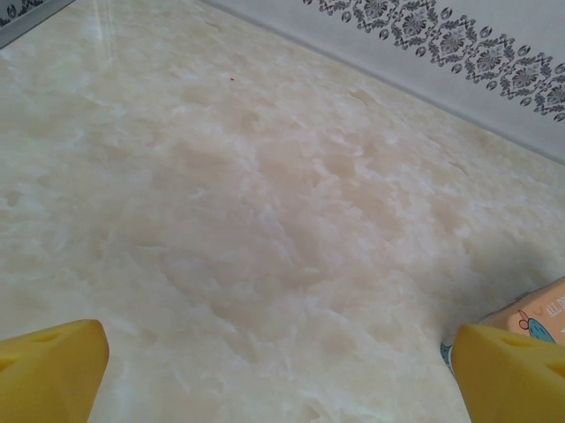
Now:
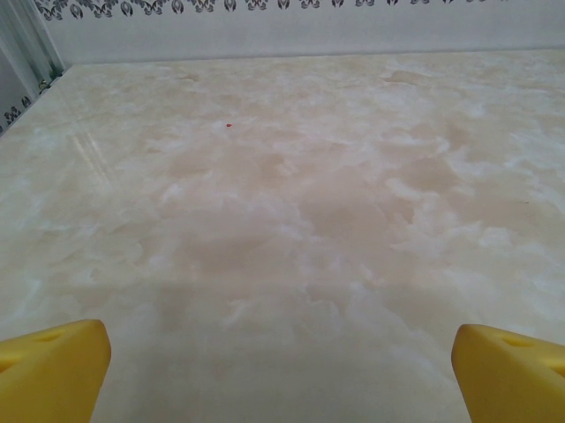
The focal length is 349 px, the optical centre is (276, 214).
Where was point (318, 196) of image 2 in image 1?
[269, 151]
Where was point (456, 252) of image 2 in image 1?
[330, 211]
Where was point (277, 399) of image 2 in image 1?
[206, 239]
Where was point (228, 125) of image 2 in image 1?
[231, 79]
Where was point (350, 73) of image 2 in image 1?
[330, 77]
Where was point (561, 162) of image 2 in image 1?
[415, 190]
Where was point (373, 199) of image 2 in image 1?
[301, 166]
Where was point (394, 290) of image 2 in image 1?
[287, 215]
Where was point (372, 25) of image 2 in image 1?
[362, 47]
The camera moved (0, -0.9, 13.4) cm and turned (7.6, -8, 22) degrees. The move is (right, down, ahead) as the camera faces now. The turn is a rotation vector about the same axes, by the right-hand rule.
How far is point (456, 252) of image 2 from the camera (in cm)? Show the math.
Match in image 1: (330, 211)
Lens distortion: small
Corrected for the turn = (330, 211) rotated by (-7.6, 8, -22) degrees = (384, 227)
Shift in x = 384 - 456 = -72 px
Pixels from centre = 384 - 276 = 108 px
Depth = (focal length * move right - pixels from centre * move ahead) / shift = (349 * 0 - 108 * 13.4) / (-72) = (0 - 1447.2) / (-72) = -1447.2 / (-72) = 20.1 cm
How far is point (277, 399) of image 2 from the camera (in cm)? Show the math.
Match in image 1: (206, 239)
Lens distortion: small
Corrected for the turn = (206, 239) rotated by (-7.6, 8, -22) degrees = (277, 300)
Shift in y = 300 - 399 = -99 px
Pixels from centre = 300 - 214 = 86 px
Depth = (focal length * move down - pixels from centre * move ahead) / shift = (349 * (-0.9) - 86 * 13.4) / (-99) = (-314.1 - 1152.4) / (-99) = -1466.5 / (-99) = 14.8 cm
